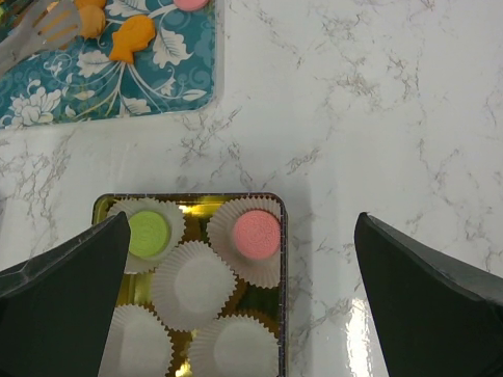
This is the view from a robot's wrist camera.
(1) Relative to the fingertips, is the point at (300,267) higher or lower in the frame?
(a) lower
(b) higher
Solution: a
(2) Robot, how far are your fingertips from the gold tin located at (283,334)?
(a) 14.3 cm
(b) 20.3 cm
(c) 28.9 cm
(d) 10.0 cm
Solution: b
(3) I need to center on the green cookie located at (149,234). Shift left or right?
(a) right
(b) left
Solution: b
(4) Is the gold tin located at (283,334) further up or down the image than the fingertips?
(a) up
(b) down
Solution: b
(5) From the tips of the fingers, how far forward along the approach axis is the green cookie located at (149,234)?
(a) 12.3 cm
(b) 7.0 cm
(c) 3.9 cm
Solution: a
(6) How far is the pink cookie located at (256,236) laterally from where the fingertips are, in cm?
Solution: right 1.3 cm
